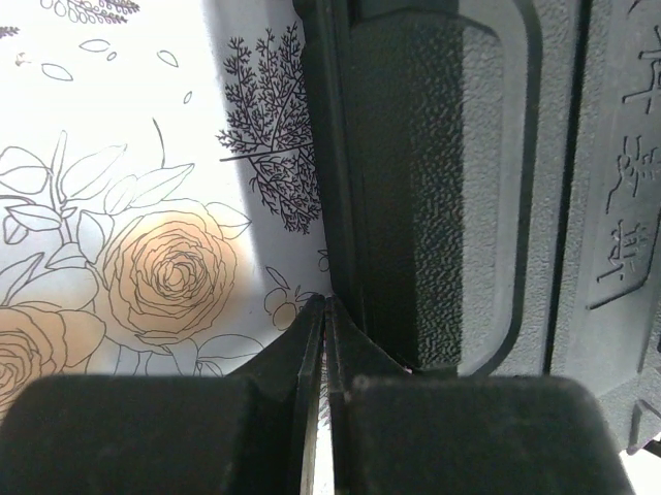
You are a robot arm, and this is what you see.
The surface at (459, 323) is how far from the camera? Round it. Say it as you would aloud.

four inches

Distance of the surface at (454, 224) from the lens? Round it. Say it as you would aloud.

four inches

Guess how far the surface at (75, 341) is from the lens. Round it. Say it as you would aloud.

four inches

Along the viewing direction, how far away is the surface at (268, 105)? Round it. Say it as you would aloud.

five inches

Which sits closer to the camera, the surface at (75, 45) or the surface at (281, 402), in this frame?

the surface at (281, 402)

